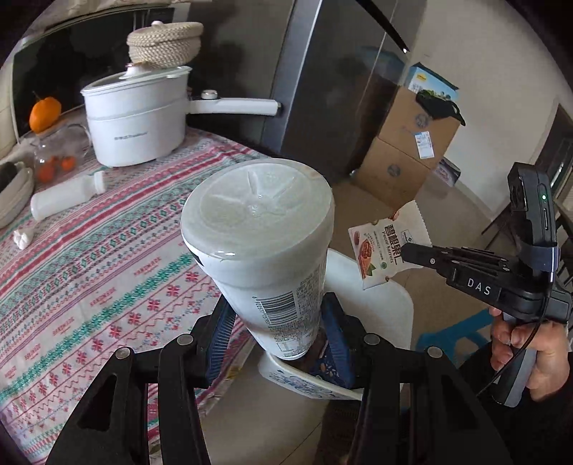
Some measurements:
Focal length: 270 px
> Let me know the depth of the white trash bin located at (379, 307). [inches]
16.1
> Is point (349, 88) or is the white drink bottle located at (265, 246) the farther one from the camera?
point (349, 88)
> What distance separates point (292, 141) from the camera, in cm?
54.8
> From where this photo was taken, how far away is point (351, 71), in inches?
20.0
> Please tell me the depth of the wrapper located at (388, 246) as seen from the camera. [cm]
20.8
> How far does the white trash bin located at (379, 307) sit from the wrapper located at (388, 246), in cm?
25.8
